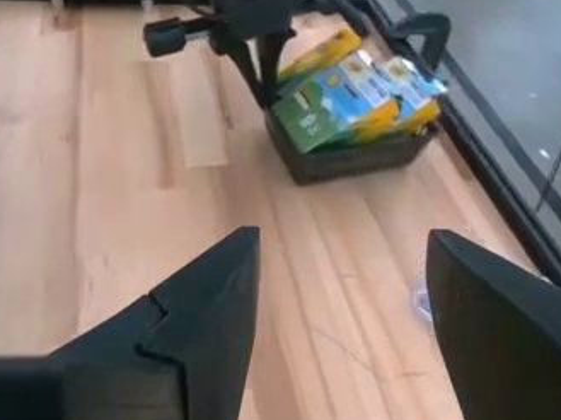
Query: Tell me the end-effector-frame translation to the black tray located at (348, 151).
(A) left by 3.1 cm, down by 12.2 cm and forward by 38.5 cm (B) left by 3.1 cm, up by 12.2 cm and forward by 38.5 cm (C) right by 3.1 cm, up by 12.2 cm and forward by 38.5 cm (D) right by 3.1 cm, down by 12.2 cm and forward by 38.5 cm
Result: D
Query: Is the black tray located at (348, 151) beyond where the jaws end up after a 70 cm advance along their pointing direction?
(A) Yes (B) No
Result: B
